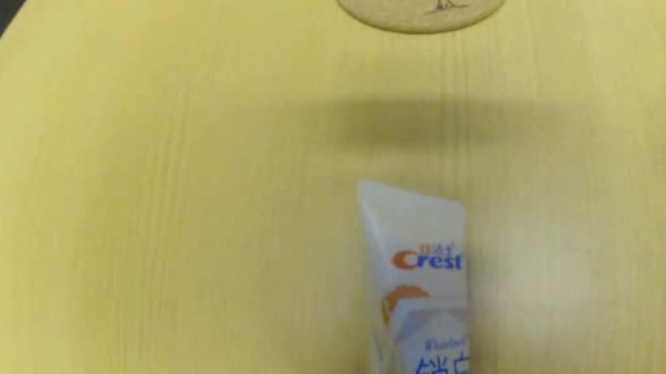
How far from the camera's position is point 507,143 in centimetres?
15.3

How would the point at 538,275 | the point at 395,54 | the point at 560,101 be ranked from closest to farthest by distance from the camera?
the point at 538,275, the point at 560,101, the point at 395,54

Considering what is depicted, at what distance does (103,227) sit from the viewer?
18.2cm

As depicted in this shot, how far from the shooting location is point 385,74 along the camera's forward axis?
0.176 metres

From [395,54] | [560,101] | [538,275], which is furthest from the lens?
[395,54]

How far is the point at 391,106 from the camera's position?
0.169 m

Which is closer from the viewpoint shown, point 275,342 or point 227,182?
point 275,342

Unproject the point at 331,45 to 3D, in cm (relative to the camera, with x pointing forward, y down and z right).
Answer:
(18.8, -7.6, -0.4)

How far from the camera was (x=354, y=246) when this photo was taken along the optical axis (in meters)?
0.153

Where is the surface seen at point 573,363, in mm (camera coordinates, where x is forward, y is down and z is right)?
(120, 75, 85)

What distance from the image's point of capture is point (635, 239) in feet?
0.421

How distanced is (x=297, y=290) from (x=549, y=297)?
9.5 centimetres

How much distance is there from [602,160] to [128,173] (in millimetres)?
216

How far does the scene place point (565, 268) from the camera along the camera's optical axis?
5.19 inches

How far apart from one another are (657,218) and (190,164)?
0.666 feet

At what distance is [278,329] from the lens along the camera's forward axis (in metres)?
0.148

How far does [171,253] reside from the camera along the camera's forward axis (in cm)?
16.9

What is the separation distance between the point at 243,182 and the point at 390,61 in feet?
0.288

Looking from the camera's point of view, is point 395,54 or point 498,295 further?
point 395,54

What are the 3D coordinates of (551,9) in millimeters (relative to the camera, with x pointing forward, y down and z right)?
(172, -107, 105)

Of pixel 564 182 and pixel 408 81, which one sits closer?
pixel 564 182

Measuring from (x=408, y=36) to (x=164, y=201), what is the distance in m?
0.140

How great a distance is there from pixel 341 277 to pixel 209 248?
5.8cm
